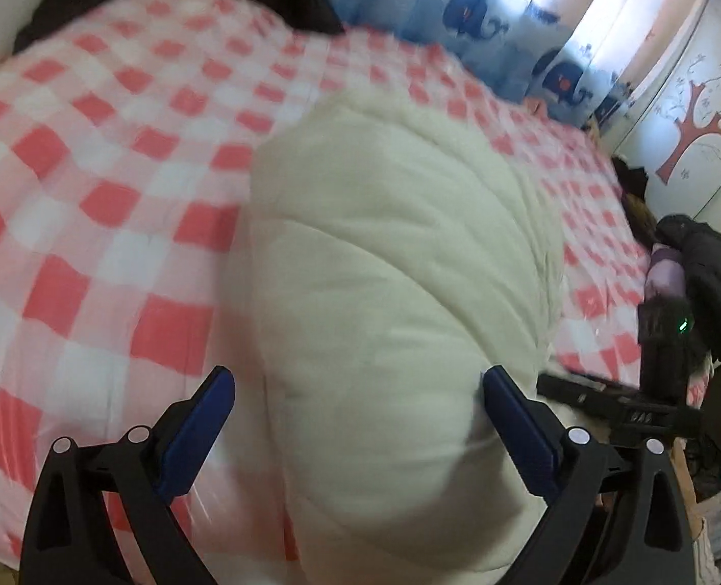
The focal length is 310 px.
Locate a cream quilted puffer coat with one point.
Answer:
[390,266]

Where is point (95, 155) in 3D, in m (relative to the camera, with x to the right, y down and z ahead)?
(-0.274, -0.140, 0.217)

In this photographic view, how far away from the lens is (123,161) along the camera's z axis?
243 mm

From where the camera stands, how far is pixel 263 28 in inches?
20.19

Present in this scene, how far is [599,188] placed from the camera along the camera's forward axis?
33.02 inches

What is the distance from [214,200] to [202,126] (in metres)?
0.15

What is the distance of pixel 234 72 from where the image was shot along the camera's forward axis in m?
0.42

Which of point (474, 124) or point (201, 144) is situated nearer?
point (201, 144)

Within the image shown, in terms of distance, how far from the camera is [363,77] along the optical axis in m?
0.59

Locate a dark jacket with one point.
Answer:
(711, 276)

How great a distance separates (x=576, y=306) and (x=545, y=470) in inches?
18.35

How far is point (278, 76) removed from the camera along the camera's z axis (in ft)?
1.59

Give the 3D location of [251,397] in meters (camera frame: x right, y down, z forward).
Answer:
(-0.070, 0.068, 0.187)

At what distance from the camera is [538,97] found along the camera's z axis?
1069mm

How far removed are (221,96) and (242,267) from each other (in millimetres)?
328

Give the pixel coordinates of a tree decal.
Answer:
(691, 123)

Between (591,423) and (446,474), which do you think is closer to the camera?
(446,474)

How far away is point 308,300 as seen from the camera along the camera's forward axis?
12.9 cm

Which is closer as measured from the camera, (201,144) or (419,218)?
(419,218)
